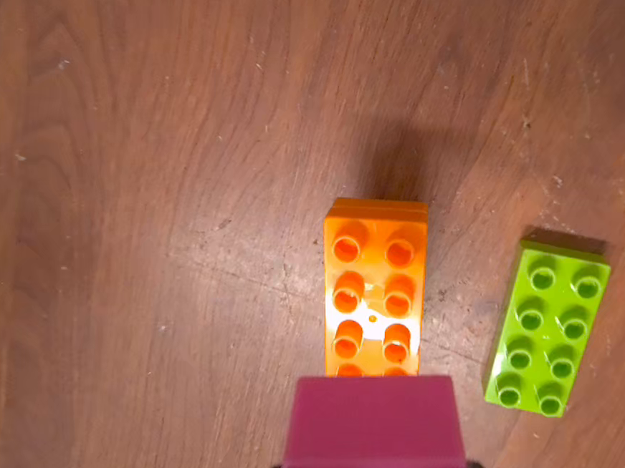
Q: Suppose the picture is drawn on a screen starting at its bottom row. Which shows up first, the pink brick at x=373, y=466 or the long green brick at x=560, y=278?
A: The pink brick.
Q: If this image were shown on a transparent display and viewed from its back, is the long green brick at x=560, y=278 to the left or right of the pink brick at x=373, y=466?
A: Left.
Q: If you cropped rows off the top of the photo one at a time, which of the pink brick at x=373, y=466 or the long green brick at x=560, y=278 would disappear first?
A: The long green brick.
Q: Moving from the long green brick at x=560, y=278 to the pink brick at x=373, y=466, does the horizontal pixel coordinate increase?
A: No.
